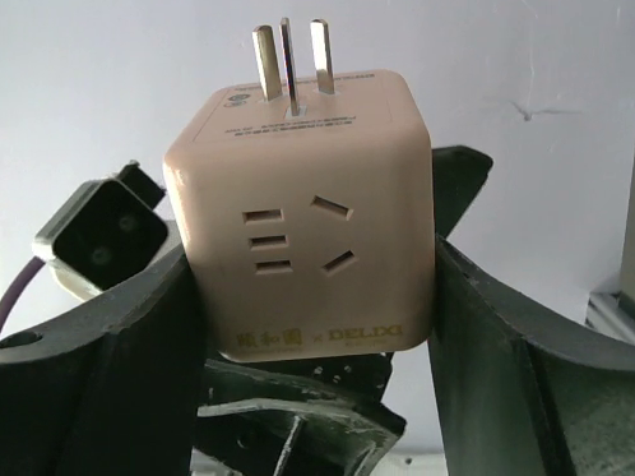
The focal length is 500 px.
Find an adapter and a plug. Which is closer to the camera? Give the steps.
Adapter: at (301, 189), depth ≈ 9.9 cm
Plug: at (106, 234), depth ≈ 21.5 cm
Compare the depths: 9.9 < 21.5
Answer: adapter
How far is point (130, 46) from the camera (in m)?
0.691
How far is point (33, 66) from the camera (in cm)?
70.3
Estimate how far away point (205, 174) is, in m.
0.098
